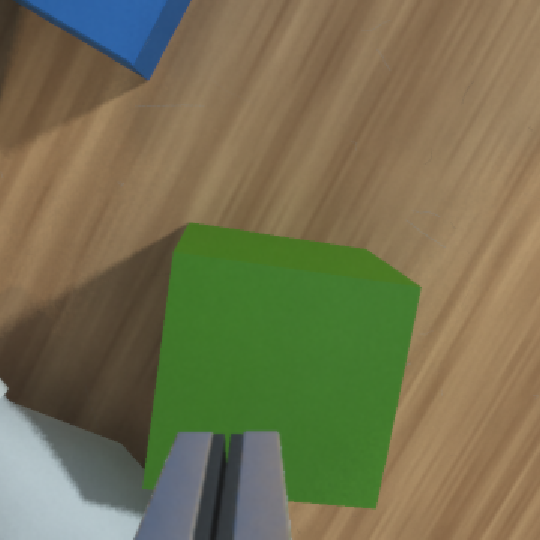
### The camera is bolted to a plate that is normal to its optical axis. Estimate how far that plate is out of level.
12°

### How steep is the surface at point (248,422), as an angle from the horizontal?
0°

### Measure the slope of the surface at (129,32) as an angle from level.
0°

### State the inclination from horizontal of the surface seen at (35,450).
63°

